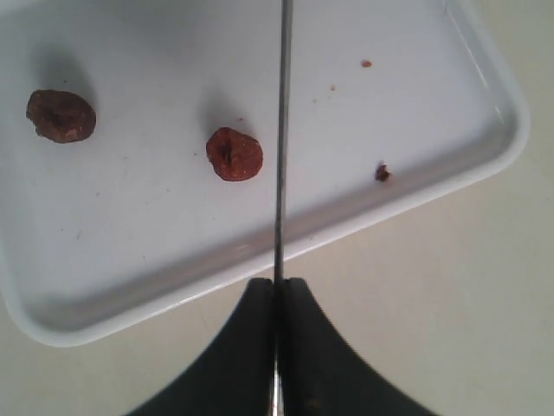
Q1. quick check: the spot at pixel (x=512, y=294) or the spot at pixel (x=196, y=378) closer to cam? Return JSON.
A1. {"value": "spot at pixel (x=196, y=378)"}

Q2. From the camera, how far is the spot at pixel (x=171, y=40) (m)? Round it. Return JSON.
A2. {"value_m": 0.22}

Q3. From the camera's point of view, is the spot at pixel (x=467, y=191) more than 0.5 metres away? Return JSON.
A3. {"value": false}

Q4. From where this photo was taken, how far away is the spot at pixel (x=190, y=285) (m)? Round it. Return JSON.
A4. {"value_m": 0.19}

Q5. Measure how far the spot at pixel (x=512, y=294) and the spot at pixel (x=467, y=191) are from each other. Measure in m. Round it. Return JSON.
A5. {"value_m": 0.05}

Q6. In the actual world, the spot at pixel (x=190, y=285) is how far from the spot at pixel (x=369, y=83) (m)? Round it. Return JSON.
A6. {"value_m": 0.13}

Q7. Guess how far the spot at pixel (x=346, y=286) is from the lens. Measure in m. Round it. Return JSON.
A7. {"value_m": 0.20}

